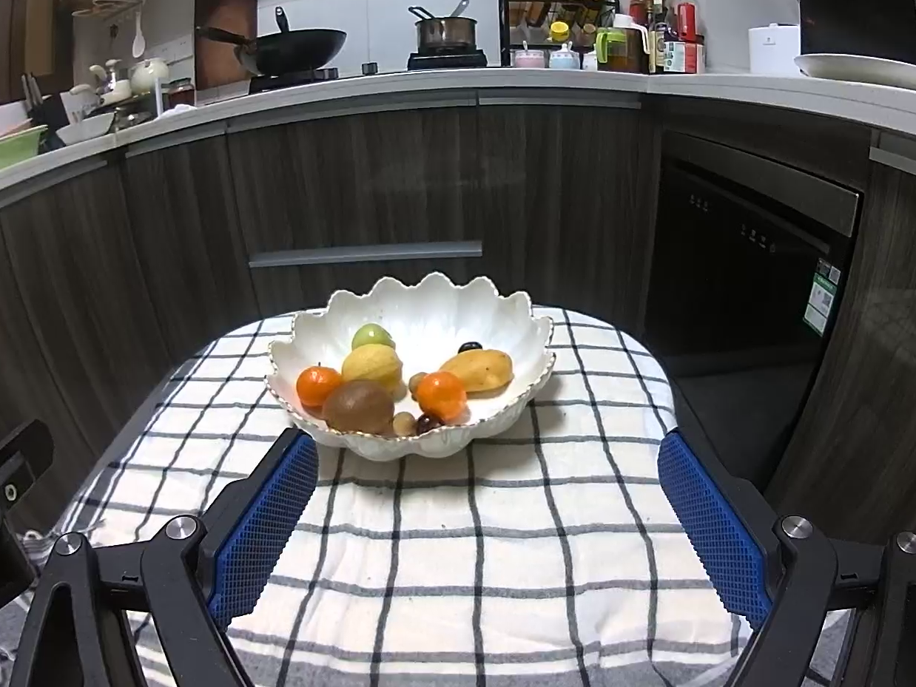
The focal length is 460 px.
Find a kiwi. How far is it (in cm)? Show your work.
Position in the image: (359, 406)
Endpoints: (324, 402), (394, 409)
Span in the image = √((394 − 324)² + (409 − 402)²) = 70 px
Actual span ≈ 6.1 cm
Depth = focal length × actual span ÷ span in the image = 460 × 6.1 ÷ 70 = 40.1 cm
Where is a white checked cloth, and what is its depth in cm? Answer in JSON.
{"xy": [515, 593], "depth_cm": 26.1}
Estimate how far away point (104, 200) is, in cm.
84.5
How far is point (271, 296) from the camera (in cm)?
107.9
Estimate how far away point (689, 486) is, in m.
0.089
